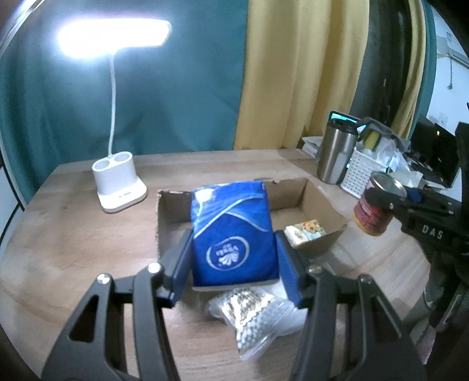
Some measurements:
Is the blue tissue pack's center x pixel coordinate greater than the white desk lamp's? -> yes
If the gripper ignored the item closer to the image's bottom edge, which of the blue tissue pack or the white desk lamp would it pick? -> the white desk lamp
Which would a vertical shutter slit moving right-to-left across the frame expose last, the white desk lamp or the blue tissue pack? -> the white desk lamp
